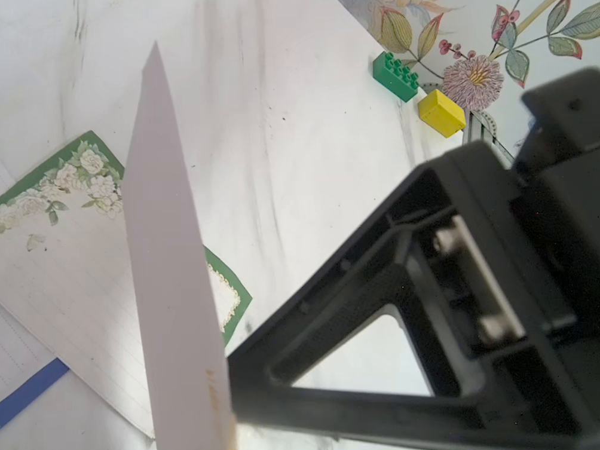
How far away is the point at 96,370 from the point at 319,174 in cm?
28.0

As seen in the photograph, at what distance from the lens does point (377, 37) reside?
27.12 inches

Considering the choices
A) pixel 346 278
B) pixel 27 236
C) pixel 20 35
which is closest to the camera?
pixel 346 278

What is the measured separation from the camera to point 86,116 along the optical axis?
281mm

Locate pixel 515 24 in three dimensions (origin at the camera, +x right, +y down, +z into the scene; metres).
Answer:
(0.290, -0.256, 0.642)

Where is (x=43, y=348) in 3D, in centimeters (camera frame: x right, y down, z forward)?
(-14.6, 6.5, 20.4)

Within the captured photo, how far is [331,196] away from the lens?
1.387ft

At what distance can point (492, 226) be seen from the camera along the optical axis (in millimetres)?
103

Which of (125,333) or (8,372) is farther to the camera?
(125,333)

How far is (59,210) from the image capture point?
0.788 ft

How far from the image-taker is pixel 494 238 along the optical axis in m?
0.102

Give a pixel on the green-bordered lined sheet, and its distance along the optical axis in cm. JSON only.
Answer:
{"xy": [61, 274], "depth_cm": 22.6}

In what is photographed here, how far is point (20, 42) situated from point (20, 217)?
13.0cm

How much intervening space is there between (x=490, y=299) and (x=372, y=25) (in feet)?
2.153

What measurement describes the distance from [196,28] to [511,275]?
381 millimetres

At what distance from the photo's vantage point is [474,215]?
0.104 m

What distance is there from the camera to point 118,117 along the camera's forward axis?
0.974 ft

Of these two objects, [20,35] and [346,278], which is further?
[20,35]
